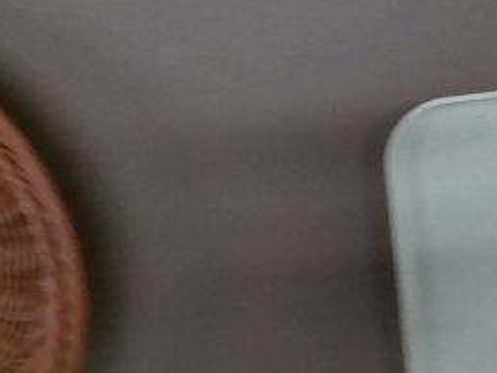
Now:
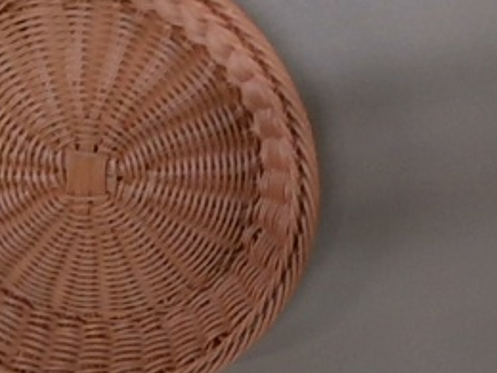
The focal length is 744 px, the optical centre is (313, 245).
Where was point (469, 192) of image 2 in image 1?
[287, 311]
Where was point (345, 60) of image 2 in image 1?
[144, 157]
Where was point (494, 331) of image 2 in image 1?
out of view
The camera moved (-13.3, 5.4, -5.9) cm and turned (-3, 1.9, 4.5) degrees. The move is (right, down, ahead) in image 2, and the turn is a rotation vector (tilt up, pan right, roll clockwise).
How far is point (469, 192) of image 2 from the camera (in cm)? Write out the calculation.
Match in image 1: (287, 311)
Lens distortion: small
Without the rotation = (287, 311) rotated by (3, -1.9, -4.5) degrees = (266, 275)
Parallax in x = 266 - 469 = -203 px
Pixels from centre = 266 - 313 = -47 px
Depth = (focal length * move right - pixels from centre * move ahead) / parallax = (744 * (-13.3) - (-47) * (-5.9)) / (-203) = (-9895.2 - 277.3) / (-203) = -10172.5 / (-203) = 50.1 cm
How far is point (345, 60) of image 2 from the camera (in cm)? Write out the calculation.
Match in image 1: (144, 157)
Lens distortion: small
Without the rotation = (144, 157) rotated by (3, -1.9, -4.5) degrees = (108, 131)
Parallax in x = 108 - 345 = -237 px
Pixels from centre = 108 - 313 = -205 px
Depth = (focal length * move right - pixels from centre * move ahead) / parallax = (744 * (-13.3) - (-205) * (-5.9)) / (-237) = (-9895.2 - 1209.5) / (-237) = -11104.7 / (-237) = 46.9 cm
